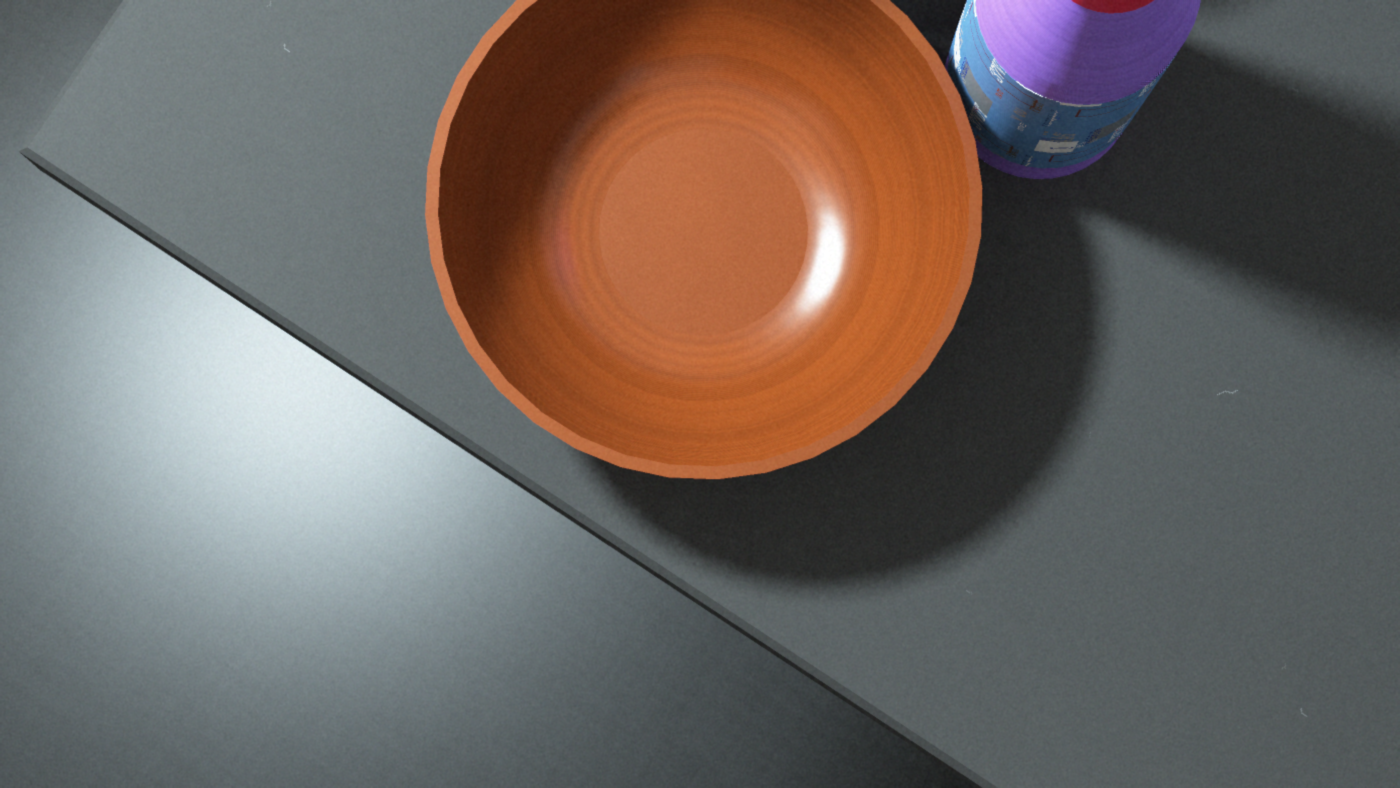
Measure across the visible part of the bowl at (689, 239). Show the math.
Physical size ~ 12.9 cm
Endpoints: (428, 239), (979, 239)
Apparent size = 979 - 428 = 551 px
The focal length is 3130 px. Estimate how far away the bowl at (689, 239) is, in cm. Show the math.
Distance from the camera = focal length * physical size / apparent size = 3130 * 12.9 / 551 = 73.3 cm
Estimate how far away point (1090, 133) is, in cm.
73.0
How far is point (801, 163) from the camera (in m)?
0.78
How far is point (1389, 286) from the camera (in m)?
0.78
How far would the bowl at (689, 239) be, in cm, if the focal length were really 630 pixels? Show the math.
Distance from the camera = focal length * physical size / apparent size = 630 * 12.9 / 551 = 14.7 cm
